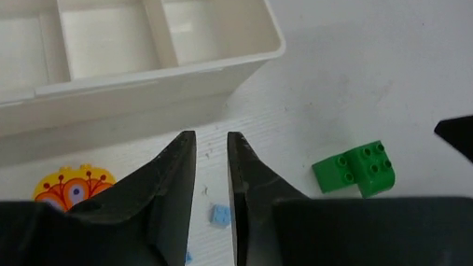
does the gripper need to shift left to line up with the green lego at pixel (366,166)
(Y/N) N
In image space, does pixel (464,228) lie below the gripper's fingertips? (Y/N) Y.
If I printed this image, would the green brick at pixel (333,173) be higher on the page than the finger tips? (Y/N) N.
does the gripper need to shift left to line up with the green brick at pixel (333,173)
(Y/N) N
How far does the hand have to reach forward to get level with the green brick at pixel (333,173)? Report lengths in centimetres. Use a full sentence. For the fingertips to be even with the green brick at pixel (333,173), the arm must advance 8.5 centimetres.
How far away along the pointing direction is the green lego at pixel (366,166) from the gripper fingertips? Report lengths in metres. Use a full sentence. The axial distance from the jaws to the green lego at pixel (366,166) is 0.081 metres.
